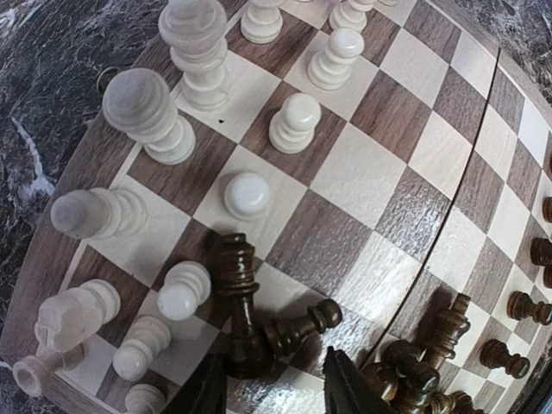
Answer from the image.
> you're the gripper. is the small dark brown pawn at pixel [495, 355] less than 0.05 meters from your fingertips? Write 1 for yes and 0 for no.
0
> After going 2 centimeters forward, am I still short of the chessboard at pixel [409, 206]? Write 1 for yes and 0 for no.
1
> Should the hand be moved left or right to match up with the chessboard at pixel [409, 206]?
That's right.
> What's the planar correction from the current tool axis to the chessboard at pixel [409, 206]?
It's 0.054 meters right and 0.043 meters up in the gripper's frame.
